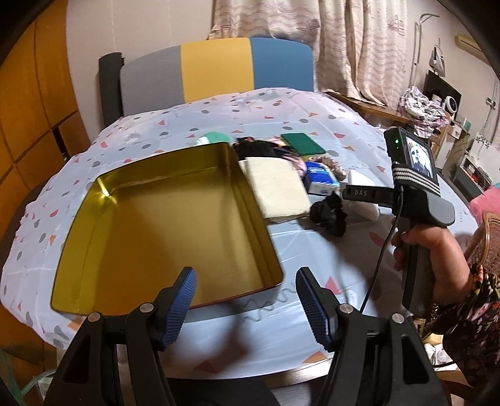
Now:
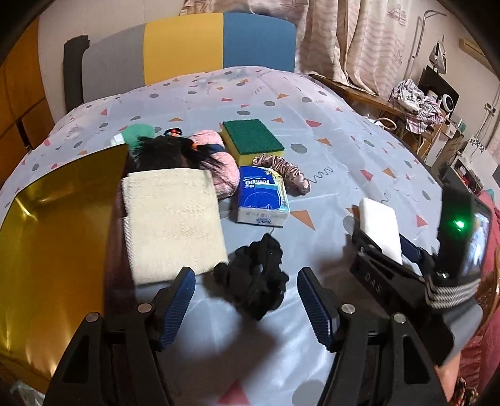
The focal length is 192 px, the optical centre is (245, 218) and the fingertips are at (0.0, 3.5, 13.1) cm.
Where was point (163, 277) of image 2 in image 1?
[281, 214]
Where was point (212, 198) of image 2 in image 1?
[296, 176]
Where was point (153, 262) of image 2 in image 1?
[274, 206]
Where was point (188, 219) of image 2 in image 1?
[287, 185]
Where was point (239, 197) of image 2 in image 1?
[308, 178]
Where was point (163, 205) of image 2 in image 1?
[272, 176]
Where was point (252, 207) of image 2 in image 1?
[318, 182]
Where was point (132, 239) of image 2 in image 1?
[259, 194]
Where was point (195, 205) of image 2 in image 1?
[289, 178]
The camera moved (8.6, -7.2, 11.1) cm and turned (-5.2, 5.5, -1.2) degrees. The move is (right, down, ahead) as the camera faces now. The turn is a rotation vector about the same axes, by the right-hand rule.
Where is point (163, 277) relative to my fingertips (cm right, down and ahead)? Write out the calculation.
In image 1: (281, 214)
Lens distortion: too large to triangulate
Estimated depth ~ 13.6 cm
Right of the camera ~ -6.5 cm
Down from the camera ~ 4.7 cm
Offset = (right, down, depth) - fingertips = (-6.5, 4.7, 13.6) - (0.0, 3.5, 13.1) = (-6.5, 1.2, 0.5) cm
Between the fingers? no
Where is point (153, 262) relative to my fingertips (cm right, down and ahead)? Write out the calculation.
In image 1: (274, 206)
Lens distortion: too large to triangulate
Estimated depth ~ 13.6 cm
Right of the camera ~ -7.3 cm
Down from the camera ~ 3.5 cm
Offset = (right, down, depth) - fingertips = (-7.3, 3.5, 13.6) - (0.0, 3.5, 13.1) = (-7.3, 0.0, 0.5) cm
Between the fingers? no
